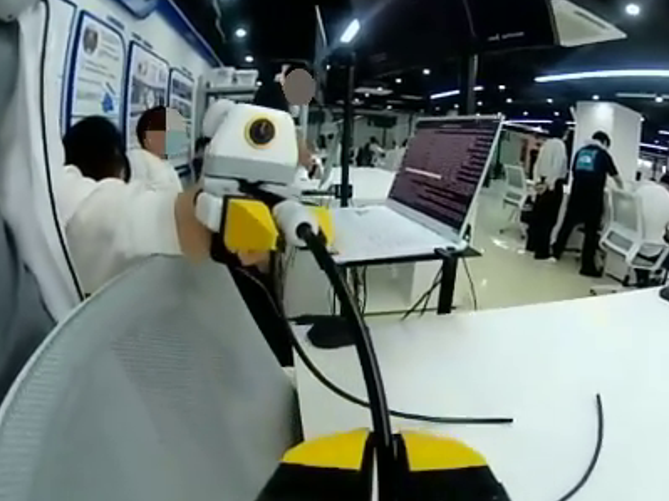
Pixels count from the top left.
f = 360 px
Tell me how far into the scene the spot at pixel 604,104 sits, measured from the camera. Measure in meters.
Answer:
~4.36 m
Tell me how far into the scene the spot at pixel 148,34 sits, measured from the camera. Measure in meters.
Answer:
~2.31 m
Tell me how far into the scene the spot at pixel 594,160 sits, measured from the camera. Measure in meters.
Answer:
~2.68 m
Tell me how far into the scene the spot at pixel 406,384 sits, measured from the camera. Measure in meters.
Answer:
~0.47 m
